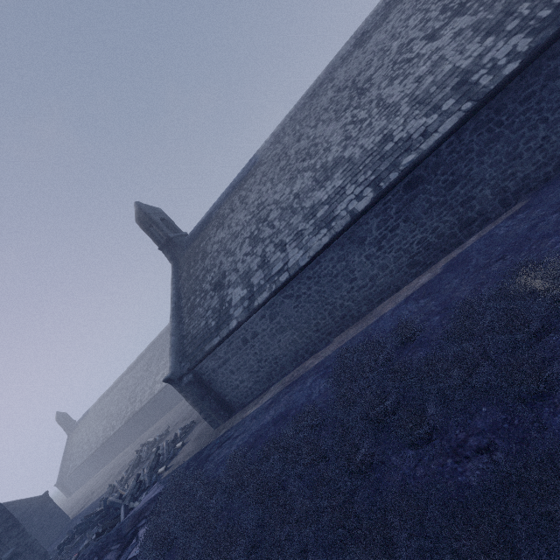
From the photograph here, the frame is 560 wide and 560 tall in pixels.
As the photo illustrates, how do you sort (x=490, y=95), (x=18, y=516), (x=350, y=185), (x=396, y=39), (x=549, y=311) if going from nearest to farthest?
(x=549, y=311), (x=490, y=95), (x=350, y=185), (x=396, y=39), (x=18, y=516)

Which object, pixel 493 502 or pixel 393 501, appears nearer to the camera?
pixel 493 502

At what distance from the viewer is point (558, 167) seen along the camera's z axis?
7566 mm

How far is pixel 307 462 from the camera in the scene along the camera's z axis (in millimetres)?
5223

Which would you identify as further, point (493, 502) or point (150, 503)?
point (150, 503)

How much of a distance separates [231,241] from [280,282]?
4811mm

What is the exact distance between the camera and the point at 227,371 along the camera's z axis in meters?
12.3

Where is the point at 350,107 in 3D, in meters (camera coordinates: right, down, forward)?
(2.86, -7.03, 11.38)

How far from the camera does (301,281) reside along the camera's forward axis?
1030 centimetres

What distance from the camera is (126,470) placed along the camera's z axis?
2216cm

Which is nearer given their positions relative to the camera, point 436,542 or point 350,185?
point 436,542

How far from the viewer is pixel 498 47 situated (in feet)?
25.3

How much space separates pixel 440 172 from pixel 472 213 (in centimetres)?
153

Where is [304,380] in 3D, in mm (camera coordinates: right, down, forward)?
(836, 3360, 9391)

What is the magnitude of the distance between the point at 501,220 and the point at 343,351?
18.9ft

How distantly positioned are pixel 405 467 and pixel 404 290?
248 inches

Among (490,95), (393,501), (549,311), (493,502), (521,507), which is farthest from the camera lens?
(490,95)

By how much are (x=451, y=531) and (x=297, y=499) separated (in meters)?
2.56

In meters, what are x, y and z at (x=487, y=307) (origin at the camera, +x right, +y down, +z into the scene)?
(3.54, 0.47, 4.77)

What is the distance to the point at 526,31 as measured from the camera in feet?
24.0

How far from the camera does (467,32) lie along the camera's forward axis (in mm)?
8602

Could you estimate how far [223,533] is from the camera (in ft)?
16.5

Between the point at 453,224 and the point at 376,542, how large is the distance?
837 centimetres
